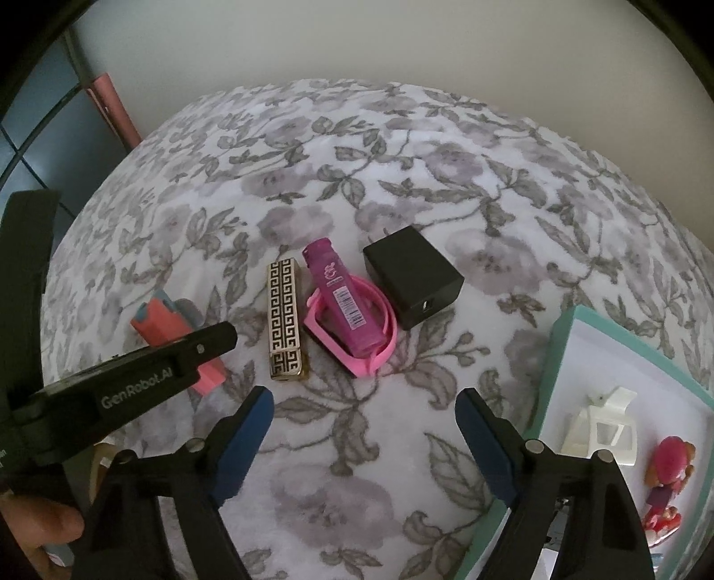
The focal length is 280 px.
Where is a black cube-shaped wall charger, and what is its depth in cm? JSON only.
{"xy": [420, 283], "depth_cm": 14.9}
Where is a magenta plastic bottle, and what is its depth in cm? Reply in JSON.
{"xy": [360, 333], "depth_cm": 14.4}
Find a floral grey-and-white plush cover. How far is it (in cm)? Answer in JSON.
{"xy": [363, 482], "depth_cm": 13.6}
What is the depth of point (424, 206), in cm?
20.6
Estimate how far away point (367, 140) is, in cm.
25.2
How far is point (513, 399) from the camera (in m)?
0.145
